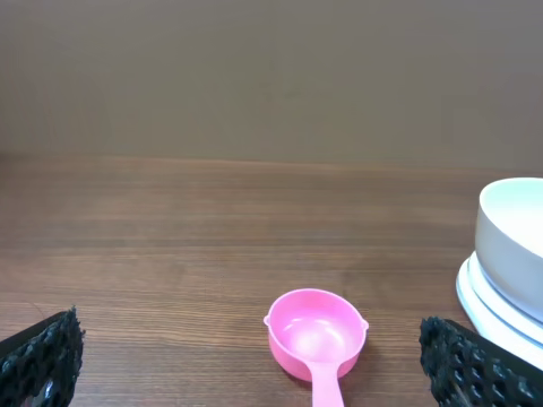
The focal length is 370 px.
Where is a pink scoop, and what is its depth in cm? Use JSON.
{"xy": [313, 321], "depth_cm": 31.0}
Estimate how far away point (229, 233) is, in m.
0.435
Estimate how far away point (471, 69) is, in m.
0.546
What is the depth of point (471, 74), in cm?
55.0
